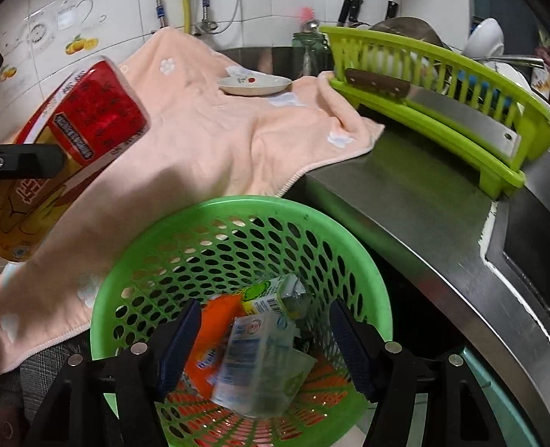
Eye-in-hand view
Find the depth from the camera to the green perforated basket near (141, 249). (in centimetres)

The camera is 22.4 centimetres from the green perforated basket near (141, 249).

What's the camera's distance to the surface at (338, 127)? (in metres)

That's 0.325 metres.

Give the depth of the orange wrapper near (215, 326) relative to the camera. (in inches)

Roughly 9.1 inches from the viewpoint.

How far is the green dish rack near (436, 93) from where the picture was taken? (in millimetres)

I'd estimate 232 millimetres.

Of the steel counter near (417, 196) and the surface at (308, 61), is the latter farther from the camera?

Yep

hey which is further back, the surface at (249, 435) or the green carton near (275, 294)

My answer is the green carton near (275, 294).

